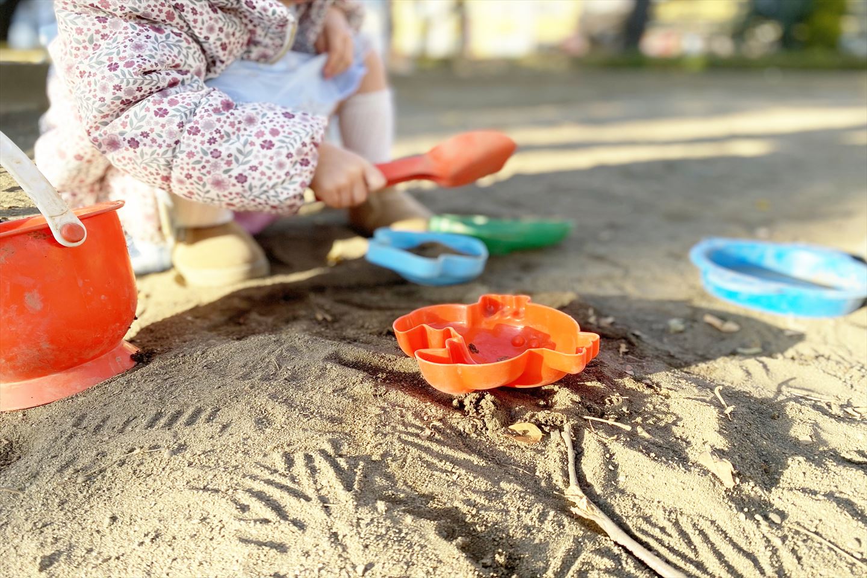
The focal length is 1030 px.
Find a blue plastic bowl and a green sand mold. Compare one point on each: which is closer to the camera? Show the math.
Blue plastic bowl: pixel (424, 266), depth: about 83.5 cm
Green sand mold: pixel (503, 230), depth: about 96.1 cm
Compare the depths: 83.5 < 96.1
Closer: blue plastic bowl
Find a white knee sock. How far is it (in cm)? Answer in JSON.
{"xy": [368, 124], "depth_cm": 97.1}
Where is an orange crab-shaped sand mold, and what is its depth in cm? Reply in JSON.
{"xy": [494, 343], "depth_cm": 72.1}
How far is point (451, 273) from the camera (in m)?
0.851
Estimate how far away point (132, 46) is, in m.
0.708
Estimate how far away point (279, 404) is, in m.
0.655
